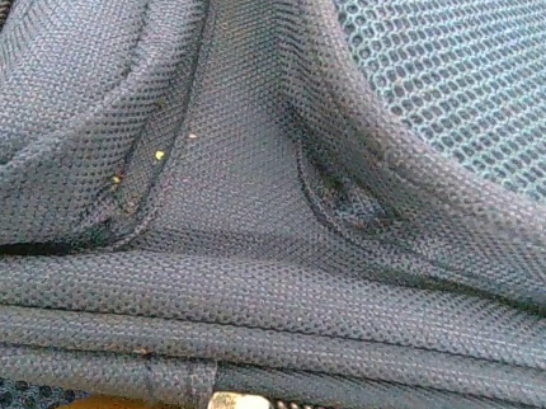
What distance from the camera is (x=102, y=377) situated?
2.45 inches

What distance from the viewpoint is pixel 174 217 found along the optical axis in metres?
0.071

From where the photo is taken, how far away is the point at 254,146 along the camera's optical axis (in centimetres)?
7.6

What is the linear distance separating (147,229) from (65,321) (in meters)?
0.016

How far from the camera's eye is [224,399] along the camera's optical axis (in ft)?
0.201

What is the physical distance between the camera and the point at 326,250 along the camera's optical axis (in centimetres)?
7.1

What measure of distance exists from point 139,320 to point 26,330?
0.016 m

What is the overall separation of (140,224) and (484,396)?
0.169 feet

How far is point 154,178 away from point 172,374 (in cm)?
2.8

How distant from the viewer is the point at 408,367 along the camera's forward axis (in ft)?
0.209

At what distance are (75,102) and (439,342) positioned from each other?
58mm

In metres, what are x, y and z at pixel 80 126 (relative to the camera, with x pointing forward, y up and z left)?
(0.067, 0.011, 0.026)

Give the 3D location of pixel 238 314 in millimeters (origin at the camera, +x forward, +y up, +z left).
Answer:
(63, -14, 4)

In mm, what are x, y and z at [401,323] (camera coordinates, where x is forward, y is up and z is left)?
(65, -15, -16)

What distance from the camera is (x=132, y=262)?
0.215 feet

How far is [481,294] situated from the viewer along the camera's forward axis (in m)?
0.071

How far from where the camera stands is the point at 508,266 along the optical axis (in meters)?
0.067
